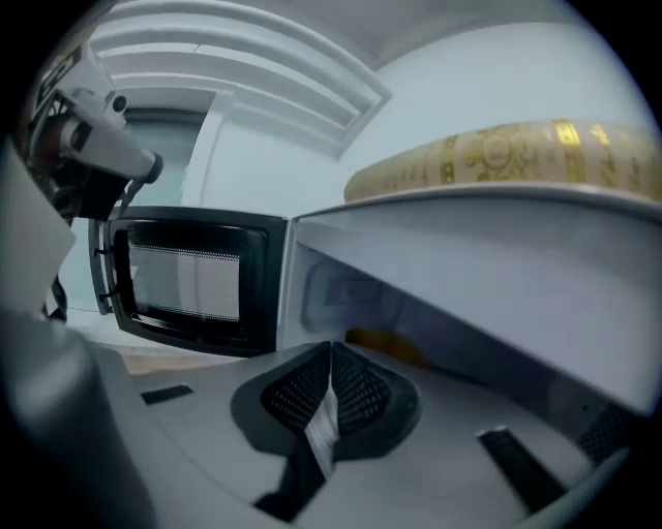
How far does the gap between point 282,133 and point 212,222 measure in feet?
4.020

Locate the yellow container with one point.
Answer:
(389,349)

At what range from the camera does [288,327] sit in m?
0.228

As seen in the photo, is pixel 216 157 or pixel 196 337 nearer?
pixel 196 337

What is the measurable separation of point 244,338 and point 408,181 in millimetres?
293

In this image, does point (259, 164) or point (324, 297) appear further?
point (259, 164)

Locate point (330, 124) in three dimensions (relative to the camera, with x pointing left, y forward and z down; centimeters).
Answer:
(0.5, 109.7, -123.3)

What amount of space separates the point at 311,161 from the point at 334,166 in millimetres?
207

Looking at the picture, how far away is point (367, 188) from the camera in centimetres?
9.3

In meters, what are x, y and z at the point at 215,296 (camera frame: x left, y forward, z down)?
(0.181, 0.211, 0.049)

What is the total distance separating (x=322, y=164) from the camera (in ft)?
3.776

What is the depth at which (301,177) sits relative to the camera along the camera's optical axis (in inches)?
43.09

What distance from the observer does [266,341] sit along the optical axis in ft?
0.767

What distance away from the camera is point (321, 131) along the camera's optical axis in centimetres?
107.8

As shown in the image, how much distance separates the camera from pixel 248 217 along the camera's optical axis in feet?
0.601

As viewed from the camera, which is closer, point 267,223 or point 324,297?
point 267,223

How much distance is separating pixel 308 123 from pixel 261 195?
0.740m

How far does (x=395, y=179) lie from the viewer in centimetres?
7.3
